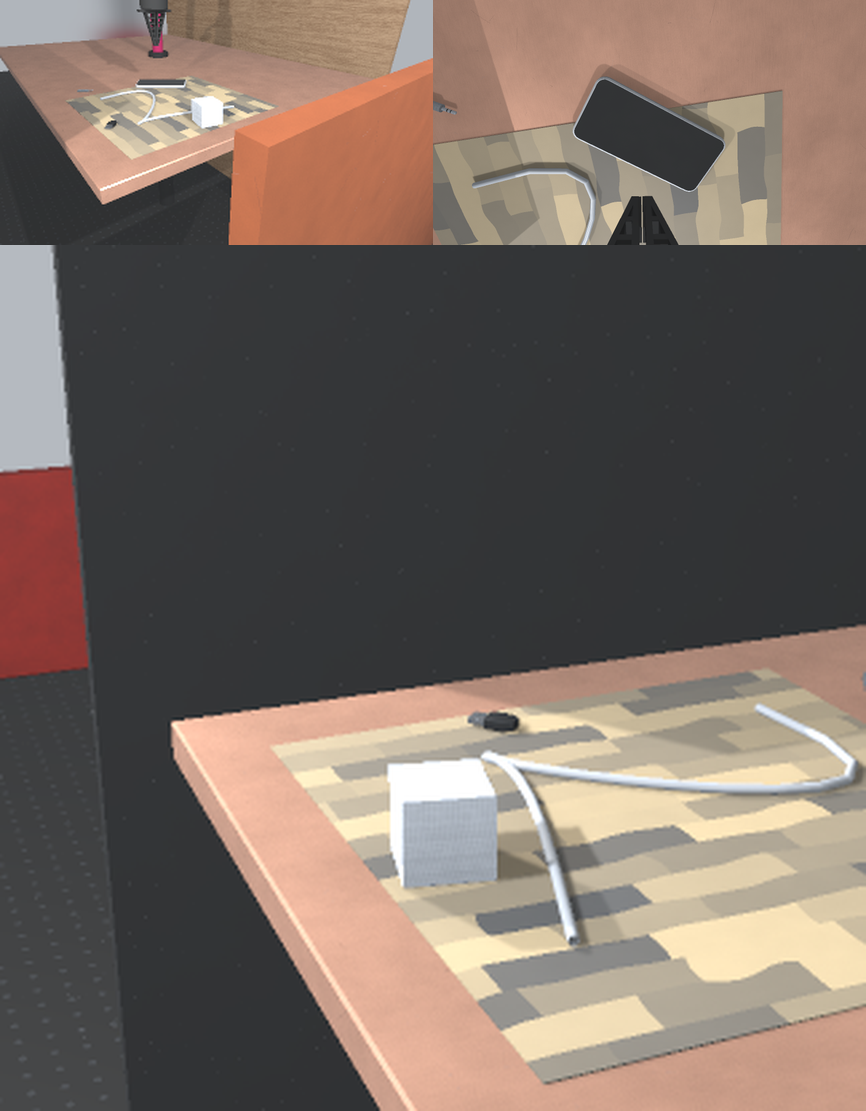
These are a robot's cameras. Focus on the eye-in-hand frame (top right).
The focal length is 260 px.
| the phone seen at (646, 135) distance to camera | 265 mm |
| the point at (606, 139) range from camera | 265 mm |
| depth at the point at (611, 143) | 267 mm |
| the point at (838, 140) z-depth | 285 mm |
| the point at (794, 158) depth value | 290 mm |
| depth reading for the point at (678, 101) | 264 mm |
| lens-to-point at (699, 89) distance | 261 mm |
| the point at (518, 167) camera depth | 281 mm |
